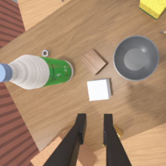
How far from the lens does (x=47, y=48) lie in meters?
0.44

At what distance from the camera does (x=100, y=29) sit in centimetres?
37.8

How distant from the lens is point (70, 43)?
412 millimetres

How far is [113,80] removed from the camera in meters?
0.38

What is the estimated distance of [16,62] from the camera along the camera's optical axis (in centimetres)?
26.1

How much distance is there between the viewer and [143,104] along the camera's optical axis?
35.4cm

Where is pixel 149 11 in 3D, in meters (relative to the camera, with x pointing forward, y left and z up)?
(0.312, -0.168, 0.179)

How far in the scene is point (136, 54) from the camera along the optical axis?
346 mm

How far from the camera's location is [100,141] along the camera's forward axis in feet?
1.34

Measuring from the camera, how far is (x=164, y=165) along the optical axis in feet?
1.15
